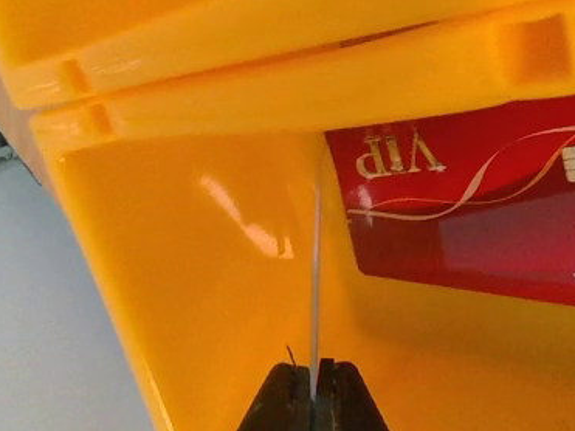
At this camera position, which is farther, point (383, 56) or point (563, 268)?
point (563, 268)

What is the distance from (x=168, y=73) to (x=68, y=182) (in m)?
0.053

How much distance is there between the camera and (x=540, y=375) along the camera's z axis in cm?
16.6

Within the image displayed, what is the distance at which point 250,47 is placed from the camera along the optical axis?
8.3 cm

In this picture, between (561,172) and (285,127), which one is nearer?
(285,127)

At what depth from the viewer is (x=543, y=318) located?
0.527 feet

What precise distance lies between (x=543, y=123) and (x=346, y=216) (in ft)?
0.233

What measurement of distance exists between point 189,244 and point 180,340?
0.082 ft

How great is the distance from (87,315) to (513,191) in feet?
1.062

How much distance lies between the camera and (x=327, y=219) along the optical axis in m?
0.195

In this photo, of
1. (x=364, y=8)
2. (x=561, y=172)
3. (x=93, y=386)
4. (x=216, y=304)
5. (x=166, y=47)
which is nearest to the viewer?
(x=364, y=8)

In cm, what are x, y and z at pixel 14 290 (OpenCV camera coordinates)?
(-17.2, 4.7, 39.2)

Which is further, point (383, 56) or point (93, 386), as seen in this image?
point (93, 386)

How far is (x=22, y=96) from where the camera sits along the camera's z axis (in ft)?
0.437

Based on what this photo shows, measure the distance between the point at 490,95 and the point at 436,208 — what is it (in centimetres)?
10.3

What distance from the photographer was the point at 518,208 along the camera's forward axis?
0.482 feet

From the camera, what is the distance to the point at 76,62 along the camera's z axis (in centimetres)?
11.5

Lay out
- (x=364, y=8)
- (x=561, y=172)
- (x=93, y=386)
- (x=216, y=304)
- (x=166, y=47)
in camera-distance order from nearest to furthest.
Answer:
(x=364, y=8), (x=166, y=47), (x=561, y=172), (x=216, y=304), (x=93, y=386)

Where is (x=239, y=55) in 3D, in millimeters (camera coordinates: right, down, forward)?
(-7, -23, 85)

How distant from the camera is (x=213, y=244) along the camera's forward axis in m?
0.166

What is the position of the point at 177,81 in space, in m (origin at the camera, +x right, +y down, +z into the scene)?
(-0.018, -0.022, 0.098)

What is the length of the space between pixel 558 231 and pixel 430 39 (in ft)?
0.315

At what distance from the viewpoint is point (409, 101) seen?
0.070m
